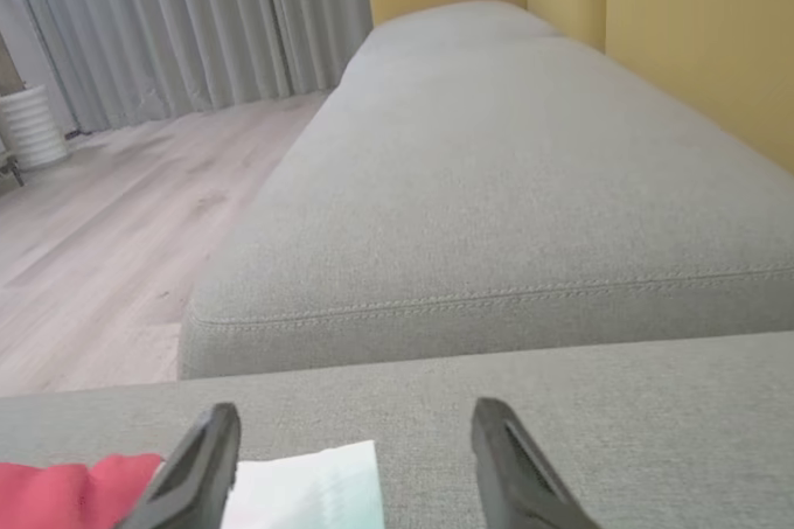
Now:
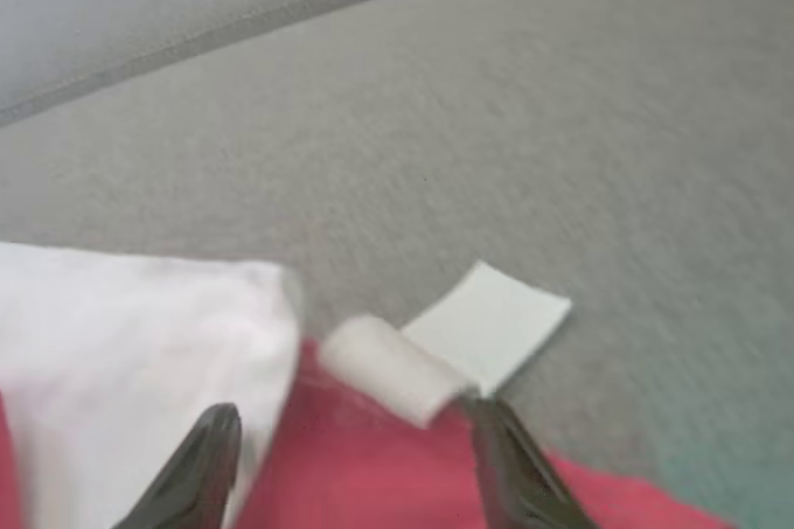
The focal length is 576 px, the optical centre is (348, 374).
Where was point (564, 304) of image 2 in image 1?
out of view
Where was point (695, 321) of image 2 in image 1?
out of view
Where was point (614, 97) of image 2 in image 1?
out of view
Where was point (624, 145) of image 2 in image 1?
out of view
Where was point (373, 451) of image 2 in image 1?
out of view
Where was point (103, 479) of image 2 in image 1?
out of view
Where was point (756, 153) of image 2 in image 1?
out of view
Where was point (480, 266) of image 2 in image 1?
out of view
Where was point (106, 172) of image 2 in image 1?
out of view
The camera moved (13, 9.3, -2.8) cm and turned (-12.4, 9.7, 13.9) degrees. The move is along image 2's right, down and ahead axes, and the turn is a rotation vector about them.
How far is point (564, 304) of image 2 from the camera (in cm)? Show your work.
In image 1: out of view, so can't triangulate
Estimated depth ≈ 12.6 cm
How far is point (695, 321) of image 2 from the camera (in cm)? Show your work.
In image 1: out of view, so can't triangulate
Estimated depth ≈ 11.8 cm
